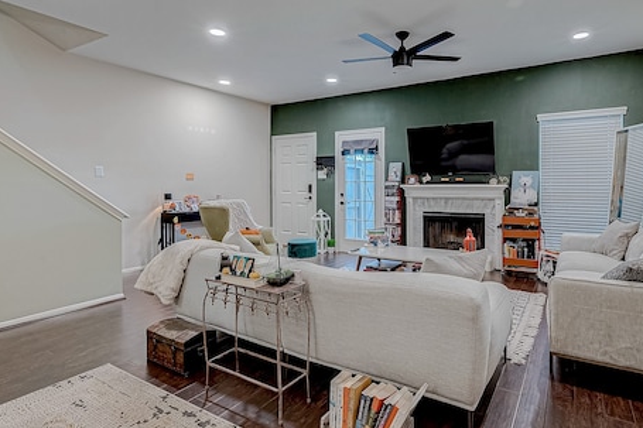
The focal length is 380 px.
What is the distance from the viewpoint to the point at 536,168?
487 centimetres

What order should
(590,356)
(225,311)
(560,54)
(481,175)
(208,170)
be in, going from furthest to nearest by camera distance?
(208,170) > (481,175) > (560,54) > (225,311) > (590,356)

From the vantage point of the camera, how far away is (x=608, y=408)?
6.57 feet

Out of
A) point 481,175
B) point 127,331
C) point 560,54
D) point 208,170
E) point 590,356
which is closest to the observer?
point 590,356

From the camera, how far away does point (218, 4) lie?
131 inches

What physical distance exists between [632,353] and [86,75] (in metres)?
6.17

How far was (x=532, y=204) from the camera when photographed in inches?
192

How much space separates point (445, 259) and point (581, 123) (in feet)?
12.5

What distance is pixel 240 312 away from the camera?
2.68 meters

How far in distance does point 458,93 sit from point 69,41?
503 cm

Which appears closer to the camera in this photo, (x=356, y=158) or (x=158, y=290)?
(x=158, y=290)

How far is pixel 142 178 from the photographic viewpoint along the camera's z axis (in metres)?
5.69

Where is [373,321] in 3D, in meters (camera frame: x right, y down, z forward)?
(0.28, 0.55, 2.00)

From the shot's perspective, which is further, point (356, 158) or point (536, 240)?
point (356, 158)

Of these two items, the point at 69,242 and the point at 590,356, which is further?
the point at 69,242

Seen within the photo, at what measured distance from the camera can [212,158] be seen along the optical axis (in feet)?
21.6

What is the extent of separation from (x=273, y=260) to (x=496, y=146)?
401cm

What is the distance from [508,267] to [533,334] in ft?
6.72

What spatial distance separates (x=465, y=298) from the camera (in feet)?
5.66

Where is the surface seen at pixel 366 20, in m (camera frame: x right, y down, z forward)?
(0.45, -1.87, 3.52)

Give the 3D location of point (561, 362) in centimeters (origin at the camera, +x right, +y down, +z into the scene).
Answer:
(161, 98, 246)

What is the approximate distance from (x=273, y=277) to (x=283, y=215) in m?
5.49

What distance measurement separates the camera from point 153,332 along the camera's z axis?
2.79m
